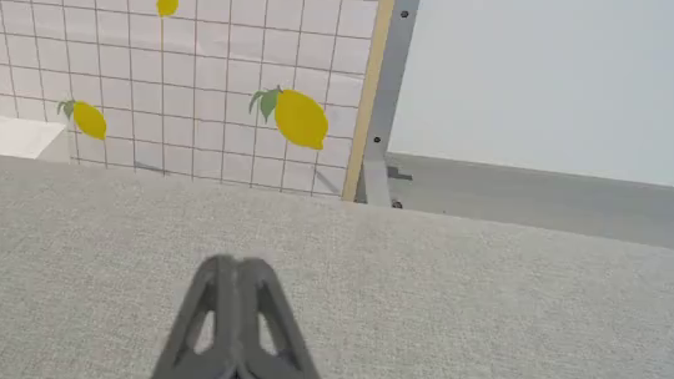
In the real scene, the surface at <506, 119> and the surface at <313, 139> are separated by 356 mm, point to point.
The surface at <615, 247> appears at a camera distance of 460 mm.
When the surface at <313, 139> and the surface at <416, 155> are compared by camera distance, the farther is the surface at <416, 155>.
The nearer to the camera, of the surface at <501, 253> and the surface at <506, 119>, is the surface at <501, 253>.
